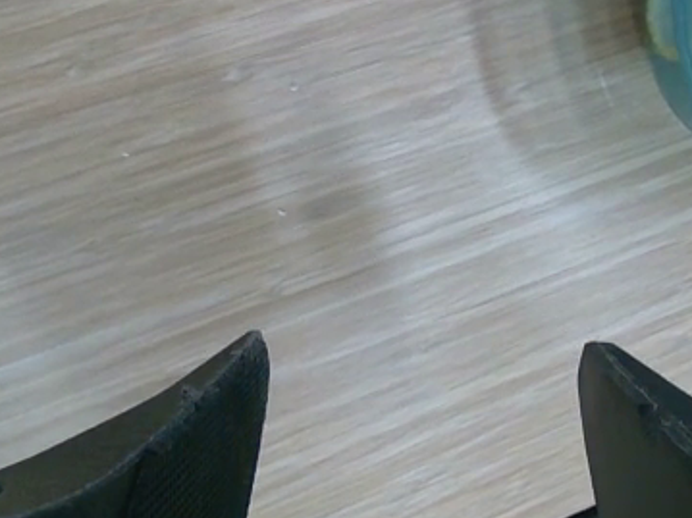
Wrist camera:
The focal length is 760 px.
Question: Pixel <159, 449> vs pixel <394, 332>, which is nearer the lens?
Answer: pixel <159, 449>

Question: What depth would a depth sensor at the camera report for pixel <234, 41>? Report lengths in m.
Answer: 0.257

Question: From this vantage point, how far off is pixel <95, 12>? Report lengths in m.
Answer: 0.250

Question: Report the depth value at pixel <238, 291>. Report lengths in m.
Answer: 0.269

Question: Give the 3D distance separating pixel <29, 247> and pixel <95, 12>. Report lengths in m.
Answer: 0.078

